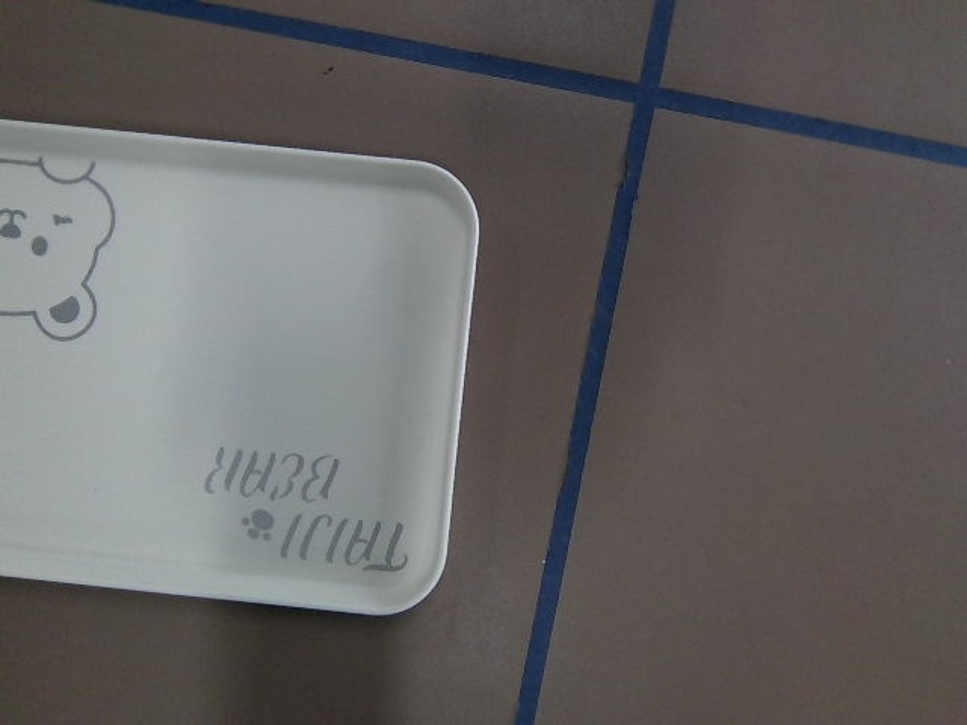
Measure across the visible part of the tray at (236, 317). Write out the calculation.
Physical size ≈ 22.5 cm
Edge pixels: (197, 595), (242, 145)
Apparent size = √((242 - 197)² + (595 - 145)²) = 452 px
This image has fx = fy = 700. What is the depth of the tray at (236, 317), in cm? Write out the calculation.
Depth = focal length · physical size / apparent size = 700 · 22.5 / 452 = 34.8 cm
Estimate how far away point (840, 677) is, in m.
0.357
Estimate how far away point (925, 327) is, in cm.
35.4
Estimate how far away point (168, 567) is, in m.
0.351
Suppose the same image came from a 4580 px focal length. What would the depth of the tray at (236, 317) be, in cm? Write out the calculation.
Depth = focal length · physical size / apparent size = 4580 · 22.5 / 452 = 228.0 cm
